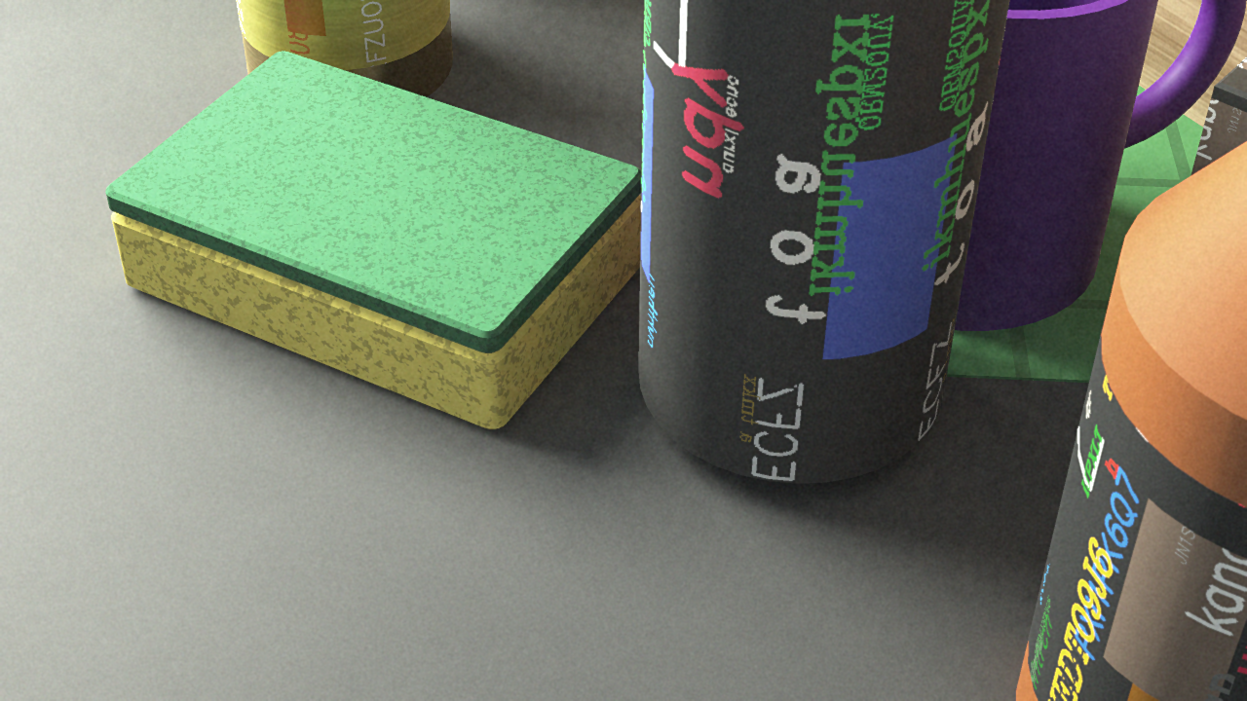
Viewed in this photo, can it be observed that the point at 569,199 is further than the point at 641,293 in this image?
Yes

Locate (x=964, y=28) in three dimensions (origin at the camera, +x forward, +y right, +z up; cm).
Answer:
(30.2, 5.6, 5.3)

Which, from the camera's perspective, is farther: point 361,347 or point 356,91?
point 356,91

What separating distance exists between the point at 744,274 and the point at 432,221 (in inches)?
3.40

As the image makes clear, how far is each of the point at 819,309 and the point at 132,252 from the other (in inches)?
6.33

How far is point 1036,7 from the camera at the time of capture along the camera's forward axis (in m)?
0.418

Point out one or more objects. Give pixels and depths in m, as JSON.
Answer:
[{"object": "sponge", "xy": [382, 234], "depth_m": 0.386}]

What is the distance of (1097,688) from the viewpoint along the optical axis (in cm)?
29.2

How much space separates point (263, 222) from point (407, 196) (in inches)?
1.22

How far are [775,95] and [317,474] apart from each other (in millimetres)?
130

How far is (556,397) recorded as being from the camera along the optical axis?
1.281 ft

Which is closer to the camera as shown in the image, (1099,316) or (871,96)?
(871,96)

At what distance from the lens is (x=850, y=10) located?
291 millimetres

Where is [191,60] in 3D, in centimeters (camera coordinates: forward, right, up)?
(48.5, -11.3, 7.6)

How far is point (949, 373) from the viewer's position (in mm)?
396

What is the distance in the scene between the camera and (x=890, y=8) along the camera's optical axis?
29.2 centimetres

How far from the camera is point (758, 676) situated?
33.6 cm

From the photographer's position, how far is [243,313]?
398 millimetres
